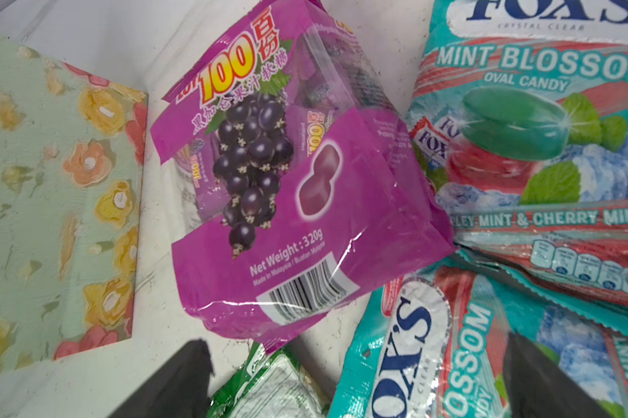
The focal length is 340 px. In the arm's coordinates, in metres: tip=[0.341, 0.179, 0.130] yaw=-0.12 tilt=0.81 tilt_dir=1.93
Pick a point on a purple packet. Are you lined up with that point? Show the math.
Purple packet: at (302, 199)
Going straight down, the gripper lands at: (427, 310)
Gap right in the image ≈ -0.053 m
Gap up in the image ≈ 0.049 m
Image right, in the arm's axes = (cos(yaw), sin(yaw)) = (cos(-0.12), sin(-0.12)) = (0.993, -0.120)
Image up, in the arm's axes = (-sin(yaw), cos(yaw)) = (0.120, 0.993)
Move = gap right × image right + gap up × image up = -0.053 × (0.993, -0.120) + 0.049 × (0.120, 0.993) = (-0.047, 0.055) m
Target = tip + move = (0.341, 0.179) + (-0.047, 0.055) = (0.294, 0.234) m
Distance to move = √((-0.047)² + 0.055²) = 0.072 m
Lined up (within 0.02 m)? 0.072 ≥ 0.02, so no
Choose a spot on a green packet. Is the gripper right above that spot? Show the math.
Green packet: at (267, 409)
Going straight down, the gripper lands at: (427, 310)
Gap right in the image ≈ -0.098 m
Gap up in the image ≈ -0.059 m
Image right, in the arm's axes = (cos(yaw), sin(yaw)) = (cos(-0.12), sin(-0.12)) = (0.993, -0.120)
Image up, in the arm's axes = (-sin(yaw), cos(yaw)) = (0.120, 0.993)
Move = gap right × image right + gap up × image up = -0.098 × (0.993, -0.120) + (-0.059) × (0.120, 0.993) = (-0.104, -0.047) m
Target = tip + move = (0.341, 0.179) + (-0.104, -0.047) = (0.237, 0.132) m
Distance to move = √((-0.104)² + (-0.047)²) = 0.114 m
Lined up (within 0.02 m)? 0.114 ≥ 0.02, so no
